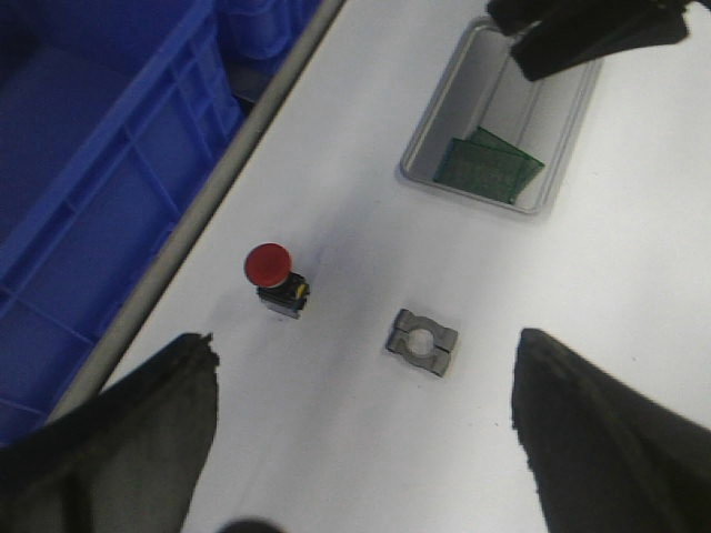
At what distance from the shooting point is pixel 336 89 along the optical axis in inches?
24.38

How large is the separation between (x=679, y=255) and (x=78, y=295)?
0.497 m

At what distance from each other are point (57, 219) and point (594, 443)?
379mm

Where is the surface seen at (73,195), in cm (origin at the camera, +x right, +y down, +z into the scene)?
(-19.5, -3.2, 38.0)

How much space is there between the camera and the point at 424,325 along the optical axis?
46.1 centimetres

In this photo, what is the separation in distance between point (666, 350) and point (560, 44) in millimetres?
290

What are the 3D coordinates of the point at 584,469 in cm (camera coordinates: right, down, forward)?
(3.5, 3.5, 8.5)

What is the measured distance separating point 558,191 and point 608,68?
0.554 feet

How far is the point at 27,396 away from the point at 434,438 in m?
0.315

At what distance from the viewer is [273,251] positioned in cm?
43.9

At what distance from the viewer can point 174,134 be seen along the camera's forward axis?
46.6 cm

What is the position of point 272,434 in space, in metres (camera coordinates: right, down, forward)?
(-0.068, 0.156, 0.443)

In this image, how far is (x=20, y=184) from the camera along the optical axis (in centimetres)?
54.3

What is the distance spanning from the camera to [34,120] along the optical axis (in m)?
0.577

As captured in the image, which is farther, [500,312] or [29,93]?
[29,93]

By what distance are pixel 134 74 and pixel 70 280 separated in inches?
10.69

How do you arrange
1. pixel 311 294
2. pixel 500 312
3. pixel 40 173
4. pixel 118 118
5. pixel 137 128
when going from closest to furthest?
pixel 118 118 → pixel 137 128 → pixel 500 312 → pixel 311 294 → pixel 40 173

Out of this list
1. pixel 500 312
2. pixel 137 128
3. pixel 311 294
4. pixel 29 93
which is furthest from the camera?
pixel 29 93

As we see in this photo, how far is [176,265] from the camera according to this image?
20.81 inches

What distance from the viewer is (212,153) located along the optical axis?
1.770 ft

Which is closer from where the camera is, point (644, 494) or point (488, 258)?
point (644, 494)

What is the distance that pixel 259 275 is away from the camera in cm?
42.9
